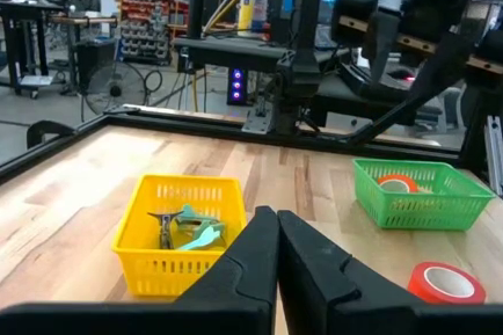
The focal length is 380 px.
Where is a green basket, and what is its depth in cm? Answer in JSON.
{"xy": [449, 203], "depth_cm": 48.5}
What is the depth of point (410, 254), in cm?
44.5
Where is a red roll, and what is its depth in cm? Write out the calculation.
Pixel: (440, 283)
Edges: (410, 281), (481, 285)
Size in pixels = √((481 - 410)² + (285 - 281)²) = 71 px
True size ≈ 6.7 cm
Depth = focal length × true size / size in pixels = 380 × 6.7 / 71 = 35.9 cm
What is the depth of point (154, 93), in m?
3.360
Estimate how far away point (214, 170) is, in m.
0.619
